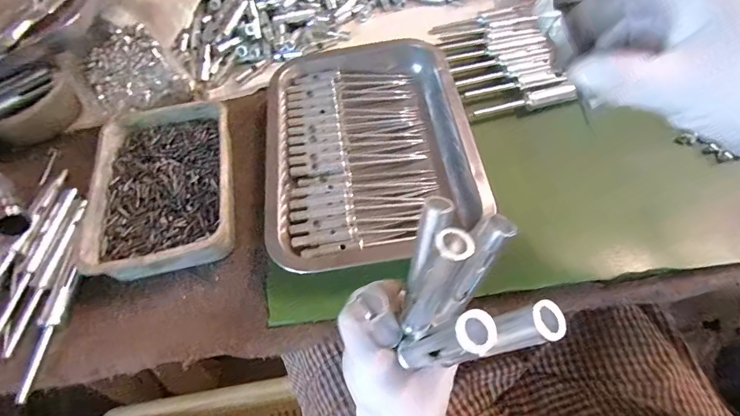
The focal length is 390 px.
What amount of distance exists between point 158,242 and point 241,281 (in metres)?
0.076

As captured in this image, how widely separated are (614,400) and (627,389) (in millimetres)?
17

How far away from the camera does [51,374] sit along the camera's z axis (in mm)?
309

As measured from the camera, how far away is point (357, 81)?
1.441 ft

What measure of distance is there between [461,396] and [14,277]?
43.4cm

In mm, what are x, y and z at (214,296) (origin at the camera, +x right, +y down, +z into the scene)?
(-134, 76, 339)

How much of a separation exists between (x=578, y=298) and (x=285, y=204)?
0.844 ft

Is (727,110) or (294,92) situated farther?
(294,92)

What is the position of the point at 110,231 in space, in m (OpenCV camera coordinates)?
(-0.229, 0.021, 0.349)

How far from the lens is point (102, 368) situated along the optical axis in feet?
0.999

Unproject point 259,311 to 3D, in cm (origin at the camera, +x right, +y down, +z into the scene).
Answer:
(-9.3, 8.7, 33.2)

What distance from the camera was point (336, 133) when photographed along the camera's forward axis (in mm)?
394

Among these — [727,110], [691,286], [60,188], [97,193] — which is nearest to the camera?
[727,110]

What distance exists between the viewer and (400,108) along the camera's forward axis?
422 mm

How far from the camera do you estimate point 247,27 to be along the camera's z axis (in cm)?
46.9

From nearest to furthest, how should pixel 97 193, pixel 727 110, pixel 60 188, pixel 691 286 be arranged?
pixel 727 110
pixel 691 286
pixel 97 193
pixel 60 188

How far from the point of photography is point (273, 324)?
32.1 centimetres

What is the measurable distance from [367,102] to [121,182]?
256 mm

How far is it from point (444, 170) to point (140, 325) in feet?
0.975

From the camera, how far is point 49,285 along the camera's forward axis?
0.343 meters

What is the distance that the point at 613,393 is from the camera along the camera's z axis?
40.0 cm

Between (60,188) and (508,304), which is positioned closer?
(508,304)

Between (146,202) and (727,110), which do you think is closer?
(727,110)
